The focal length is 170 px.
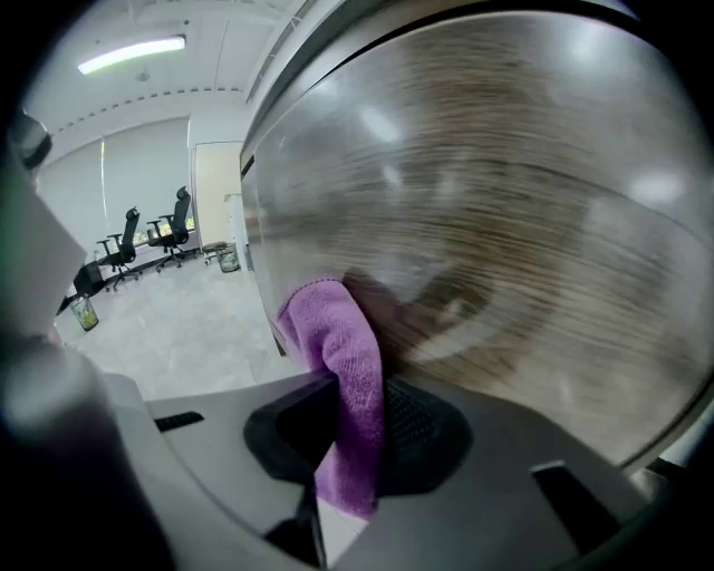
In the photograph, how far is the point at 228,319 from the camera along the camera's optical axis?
34.22 inches

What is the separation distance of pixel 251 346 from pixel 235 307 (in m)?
0.457

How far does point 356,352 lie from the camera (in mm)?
94

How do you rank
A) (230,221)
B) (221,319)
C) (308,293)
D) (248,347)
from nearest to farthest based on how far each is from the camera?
(308,293), (248,347), (221,319), (230,221)

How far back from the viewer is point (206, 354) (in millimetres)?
619

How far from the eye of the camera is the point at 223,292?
1.172 m

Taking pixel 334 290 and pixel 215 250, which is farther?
pixel 215 250

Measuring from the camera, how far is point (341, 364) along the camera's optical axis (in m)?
0.092

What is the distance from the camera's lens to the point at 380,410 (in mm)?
84

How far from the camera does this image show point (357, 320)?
0.104m

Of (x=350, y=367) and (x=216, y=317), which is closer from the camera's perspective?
(x=350, y=367)

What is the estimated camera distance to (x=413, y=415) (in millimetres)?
66

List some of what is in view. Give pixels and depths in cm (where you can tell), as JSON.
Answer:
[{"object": "purple cloth", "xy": [341, 363], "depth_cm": 9.2}, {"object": "sink cabinet", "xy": [503, 222]}]

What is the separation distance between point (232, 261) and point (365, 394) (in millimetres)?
2051

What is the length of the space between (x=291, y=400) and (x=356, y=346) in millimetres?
46

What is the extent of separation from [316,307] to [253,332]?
0.889 m

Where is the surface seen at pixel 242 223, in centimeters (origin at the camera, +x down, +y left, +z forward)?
(-61.2, 113.1, 140.1)

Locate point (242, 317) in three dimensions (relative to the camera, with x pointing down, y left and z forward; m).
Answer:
(0.190, 0.706, 0.901)
